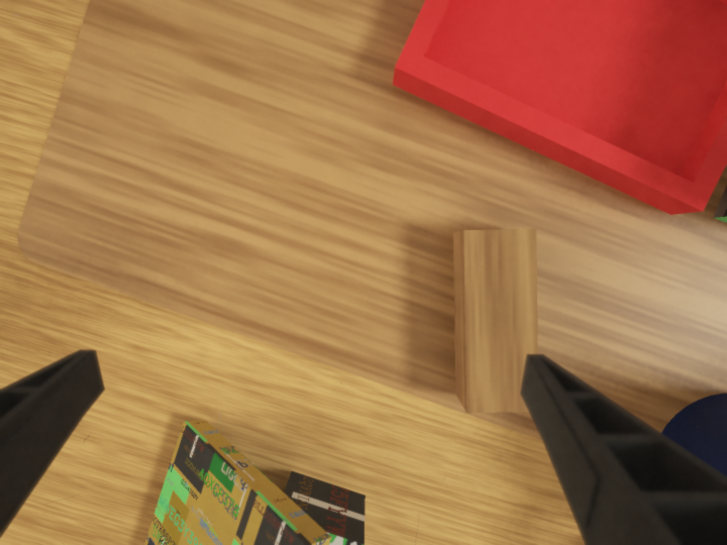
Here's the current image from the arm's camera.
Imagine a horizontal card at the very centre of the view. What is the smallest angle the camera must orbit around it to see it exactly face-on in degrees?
3

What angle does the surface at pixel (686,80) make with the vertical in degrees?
90

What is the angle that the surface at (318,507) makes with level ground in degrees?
90

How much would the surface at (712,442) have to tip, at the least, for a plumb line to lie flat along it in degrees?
0

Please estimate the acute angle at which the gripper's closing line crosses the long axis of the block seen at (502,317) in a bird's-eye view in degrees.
88

